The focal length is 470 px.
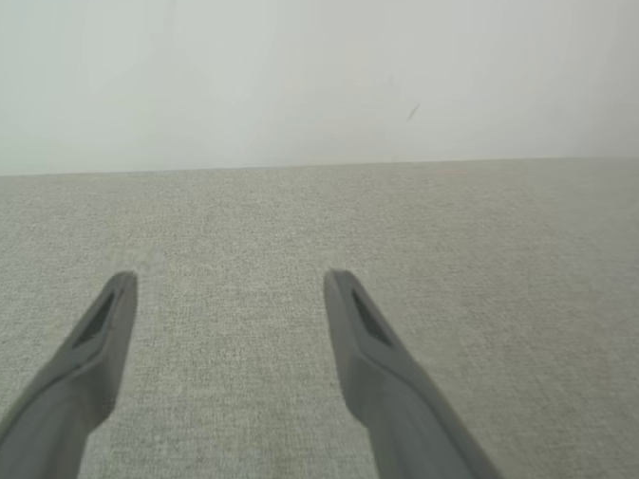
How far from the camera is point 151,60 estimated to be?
0.487 m

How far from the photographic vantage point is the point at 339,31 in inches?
20.62

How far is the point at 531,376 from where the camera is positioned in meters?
0.211

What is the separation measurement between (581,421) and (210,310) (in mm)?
161

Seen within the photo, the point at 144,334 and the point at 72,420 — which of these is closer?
the point at 72,420

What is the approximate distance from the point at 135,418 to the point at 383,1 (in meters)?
0.495

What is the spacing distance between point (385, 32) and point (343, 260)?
0.362 m

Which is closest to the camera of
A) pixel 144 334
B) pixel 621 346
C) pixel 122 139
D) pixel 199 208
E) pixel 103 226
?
pixel 144 334

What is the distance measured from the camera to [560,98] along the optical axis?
0.621 m

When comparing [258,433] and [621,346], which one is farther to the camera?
[621,346]

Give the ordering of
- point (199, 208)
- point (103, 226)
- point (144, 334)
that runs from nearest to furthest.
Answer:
point (144, 334) < point (103, 226) < point (199, 208)

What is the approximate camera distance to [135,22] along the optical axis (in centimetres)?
46.6

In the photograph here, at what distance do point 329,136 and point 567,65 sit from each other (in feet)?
0.927

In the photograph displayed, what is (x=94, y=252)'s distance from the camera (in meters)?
0.253

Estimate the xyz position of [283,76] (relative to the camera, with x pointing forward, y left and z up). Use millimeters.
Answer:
(531, 41, 182)

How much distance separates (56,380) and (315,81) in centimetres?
51.8

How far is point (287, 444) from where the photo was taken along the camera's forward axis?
0.167m

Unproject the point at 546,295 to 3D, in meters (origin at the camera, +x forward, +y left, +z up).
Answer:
(0.261, -0.115, -0.030)

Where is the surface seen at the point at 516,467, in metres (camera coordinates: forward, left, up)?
(0.175, -0.071, -0.082)

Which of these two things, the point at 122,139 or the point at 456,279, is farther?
the point at 122,139

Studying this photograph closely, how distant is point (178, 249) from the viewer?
0.263 m

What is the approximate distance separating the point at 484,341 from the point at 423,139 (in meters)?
0.422

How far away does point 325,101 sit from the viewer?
558 millimetres
